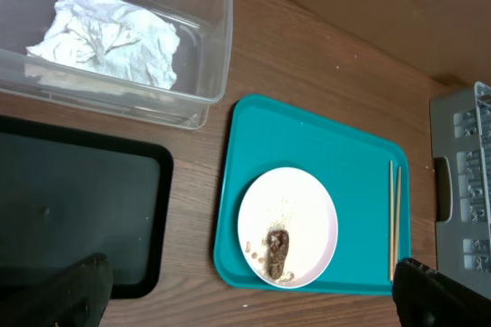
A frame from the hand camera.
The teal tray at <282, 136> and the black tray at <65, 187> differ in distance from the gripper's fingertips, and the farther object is the teal tray.
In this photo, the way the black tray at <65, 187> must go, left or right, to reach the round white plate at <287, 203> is right.
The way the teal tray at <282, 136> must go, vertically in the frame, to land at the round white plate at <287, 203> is down.
